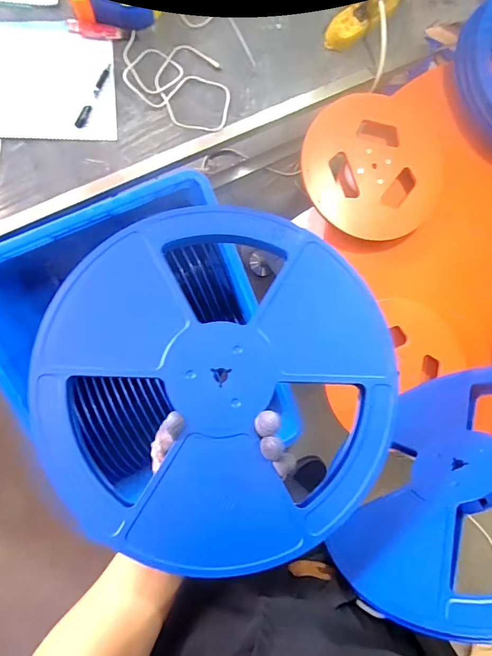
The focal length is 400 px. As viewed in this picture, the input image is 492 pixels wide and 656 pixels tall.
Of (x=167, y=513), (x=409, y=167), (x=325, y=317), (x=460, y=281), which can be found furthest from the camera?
(x=460, y=281)

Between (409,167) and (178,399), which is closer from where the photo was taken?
(178,399)

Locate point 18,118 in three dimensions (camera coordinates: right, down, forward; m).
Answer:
(-0.418, -0.384, 0.740)

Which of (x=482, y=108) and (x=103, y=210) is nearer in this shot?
(x=103, y=210)

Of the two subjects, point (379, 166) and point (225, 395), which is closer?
point (225, 395)

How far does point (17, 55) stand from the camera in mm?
739

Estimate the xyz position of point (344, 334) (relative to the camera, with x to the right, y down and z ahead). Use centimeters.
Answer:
(9.2, 0.6, 37.8)

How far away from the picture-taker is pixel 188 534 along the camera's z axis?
0.336 m

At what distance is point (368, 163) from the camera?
0.753 m

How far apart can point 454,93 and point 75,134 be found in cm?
76.0

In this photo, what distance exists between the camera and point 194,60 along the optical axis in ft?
2.626

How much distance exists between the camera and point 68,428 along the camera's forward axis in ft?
1.134

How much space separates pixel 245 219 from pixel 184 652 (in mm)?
391

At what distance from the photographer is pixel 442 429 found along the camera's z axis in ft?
1.567

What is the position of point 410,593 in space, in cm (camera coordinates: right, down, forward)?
(14.2, 22.9, 34.8)

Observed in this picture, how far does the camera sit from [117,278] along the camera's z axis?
1.226 feet

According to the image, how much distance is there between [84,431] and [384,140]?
72.9 cm

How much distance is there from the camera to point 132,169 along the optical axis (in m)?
0.770

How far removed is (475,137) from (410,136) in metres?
0.160

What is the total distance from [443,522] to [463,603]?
0.245 ft

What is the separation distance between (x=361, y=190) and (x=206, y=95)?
36.1 centimetres

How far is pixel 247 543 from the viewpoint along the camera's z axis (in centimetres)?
33.9

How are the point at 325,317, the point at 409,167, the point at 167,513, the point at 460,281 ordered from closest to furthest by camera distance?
the point at 167,513, the point at 325,317, the point at 409,167, the point at 460,281
